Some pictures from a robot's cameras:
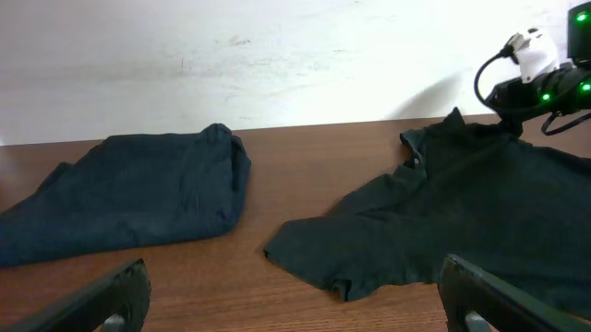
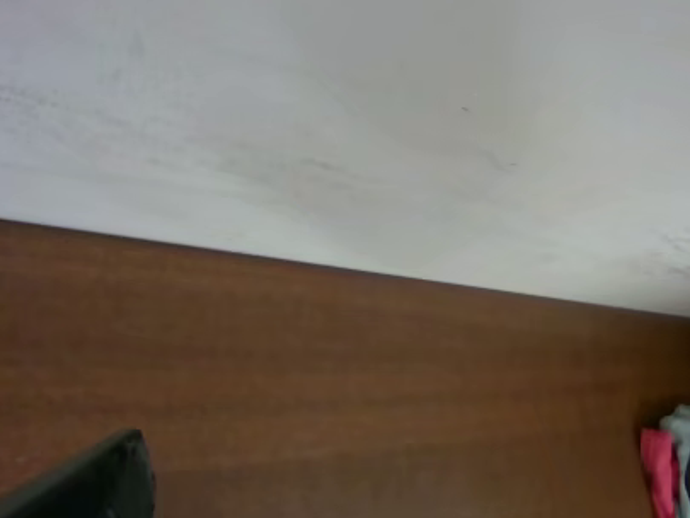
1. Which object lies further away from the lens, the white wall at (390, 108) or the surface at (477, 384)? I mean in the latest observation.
The surface at (477, 384).
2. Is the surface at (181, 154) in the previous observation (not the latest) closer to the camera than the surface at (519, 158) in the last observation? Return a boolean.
False
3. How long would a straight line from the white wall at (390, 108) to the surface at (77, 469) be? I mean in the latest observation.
8.4 inches.
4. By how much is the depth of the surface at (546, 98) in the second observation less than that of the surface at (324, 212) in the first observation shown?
5.2 inches.
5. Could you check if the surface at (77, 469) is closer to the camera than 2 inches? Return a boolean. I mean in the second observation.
False
